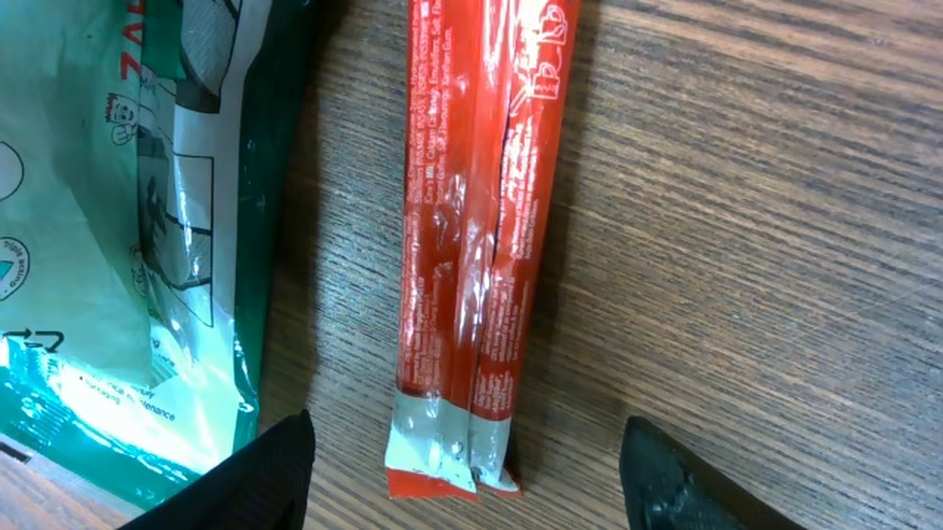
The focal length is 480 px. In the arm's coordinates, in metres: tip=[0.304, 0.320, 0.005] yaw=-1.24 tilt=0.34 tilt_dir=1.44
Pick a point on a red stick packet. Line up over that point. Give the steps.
Red stick packet: pixel (479, 221)
Where the gripper would land: (468, 434)
Offset right in the image ≈ 0.001 m
Offset up in the image ≈ 0.044 m
Image right, in the arm's axes = (cos(yaw), sin(yaw)) = (cos(-1.24), sin(-1.24)) = (0.325, -0.946)
Image up, in the arm's axes = (-sin(yaw), cos(yaw)) = (0.946, 0.325)
Move = offset right · image right + offset up · image up = 0.001 · (0.325, -0.946) + 0.044 · (0.946, 0.325) = (0.042, 0.013) m
Target = tip + move = (0.304, 0.320) + (0.042, 0.013) = (0.346, 0.333) m
Length of the move = √(0.042² + 0.013²) = 0.044 m
Lined up before the move (within 0.02 m)? 0.044 ≥ 0.02, so no
